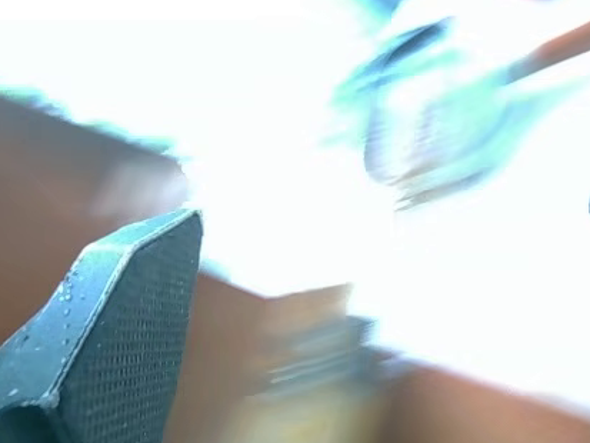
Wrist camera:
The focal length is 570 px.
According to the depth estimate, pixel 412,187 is 464 mm from the camera.
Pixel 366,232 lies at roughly 505 mm from the camera.
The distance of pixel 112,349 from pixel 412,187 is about 414 mm.
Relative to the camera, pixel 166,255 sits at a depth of 87 mm.
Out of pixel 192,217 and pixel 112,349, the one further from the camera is pixel 192,217.
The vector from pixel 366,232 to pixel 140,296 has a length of 436 mm.
